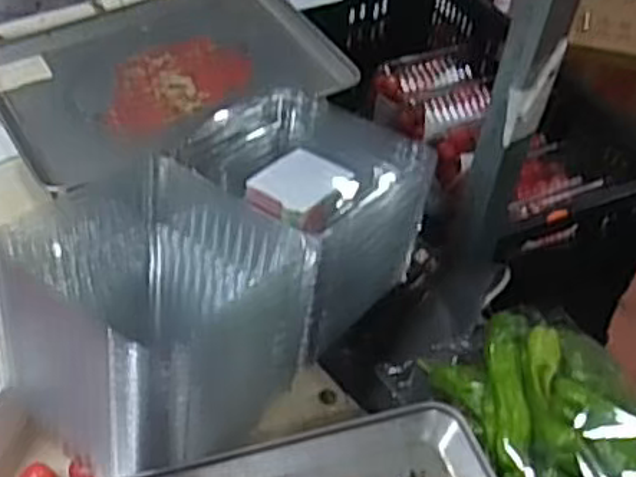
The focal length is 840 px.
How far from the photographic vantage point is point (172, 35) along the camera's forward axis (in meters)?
0.906

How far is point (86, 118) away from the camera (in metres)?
0.807

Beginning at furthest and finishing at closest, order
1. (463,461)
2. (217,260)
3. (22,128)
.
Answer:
1. (22,128)
2. (217,260)
3. (463,461)

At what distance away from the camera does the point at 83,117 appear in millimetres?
809

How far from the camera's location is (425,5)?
1417 millimetres

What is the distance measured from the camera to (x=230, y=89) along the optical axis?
84.8cm

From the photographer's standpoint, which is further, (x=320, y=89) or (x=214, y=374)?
(x=320, y=89)

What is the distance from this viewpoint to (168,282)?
694 millimetres

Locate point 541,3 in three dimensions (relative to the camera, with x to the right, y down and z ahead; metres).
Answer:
(0.154, -0.161, 0.607)

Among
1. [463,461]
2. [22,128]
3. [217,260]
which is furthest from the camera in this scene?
[22,128]

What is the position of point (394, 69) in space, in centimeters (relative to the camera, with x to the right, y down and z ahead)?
(11.2, -25.1, 129.4)

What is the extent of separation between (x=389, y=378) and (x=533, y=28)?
30.0cm

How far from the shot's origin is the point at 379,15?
1448 millimetres

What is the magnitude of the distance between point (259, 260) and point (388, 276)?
16.2cm

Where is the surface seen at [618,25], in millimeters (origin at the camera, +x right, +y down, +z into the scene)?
(693, -490, 2045)

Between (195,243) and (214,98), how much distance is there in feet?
0.734

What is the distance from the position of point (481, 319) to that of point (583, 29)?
1.484 m

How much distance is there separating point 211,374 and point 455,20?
2.935ft

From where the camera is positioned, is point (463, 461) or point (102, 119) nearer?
point (463, 461)

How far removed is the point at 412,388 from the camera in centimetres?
71.0

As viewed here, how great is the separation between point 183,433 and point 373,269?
0.219m

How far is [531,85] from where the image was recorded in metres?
0.650

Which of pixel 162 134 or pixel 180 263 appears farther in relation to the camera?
pixel 162 134
